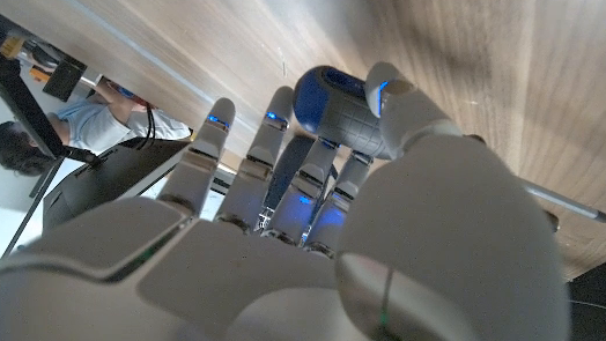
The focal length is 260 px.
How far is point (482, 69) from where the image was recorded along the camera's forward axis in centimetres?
14.0

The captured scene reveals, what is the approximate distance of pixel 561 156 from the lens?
0.176 m

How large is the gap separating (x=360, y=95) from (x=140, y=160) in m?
0.773

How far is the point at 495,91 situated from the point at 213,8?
0.196 meters

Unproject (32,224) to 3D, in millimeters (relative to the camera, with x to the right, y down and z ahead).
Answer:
(-1581, 300, 1620)

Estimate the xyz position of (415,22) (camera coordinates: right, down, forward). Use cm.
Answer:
(5.9, -7.1, 13.3)

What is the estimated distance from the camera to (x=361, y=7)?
5.47 inches

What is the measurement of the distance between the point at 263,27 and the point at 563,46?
170 millimetres

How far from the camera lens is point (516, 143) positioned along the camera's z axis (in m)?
0.184

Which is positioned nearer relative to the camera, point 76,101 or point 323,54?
point 323,54

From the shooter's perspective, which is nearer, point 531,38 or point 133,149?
point 531,38

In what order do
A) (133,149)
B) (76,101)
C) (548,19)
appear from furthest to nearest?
(76,101) > (133,149) > (548,19)

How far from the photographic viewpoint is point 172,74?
1.146ft

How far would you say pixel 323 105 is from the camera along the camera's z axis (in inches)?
5.35

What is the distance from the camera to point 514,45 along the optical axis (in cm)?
12.0

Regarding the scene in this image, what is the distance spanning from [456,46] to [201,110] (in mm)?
405

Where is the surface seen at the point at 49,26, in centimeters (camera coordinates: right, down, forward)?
(-33.3, -17.5, 36.9)

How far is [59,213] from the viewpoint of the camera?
653 mm

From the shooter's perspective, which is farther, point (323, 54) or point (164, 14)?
point (164, 14)

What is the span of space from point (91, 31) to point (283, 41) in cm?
27.5

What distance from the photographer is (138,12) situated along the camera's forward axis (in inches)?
9.49

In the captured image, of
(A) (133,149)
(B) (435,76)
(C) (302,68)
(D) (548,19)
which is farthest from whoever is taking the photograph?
(A) (133,149)
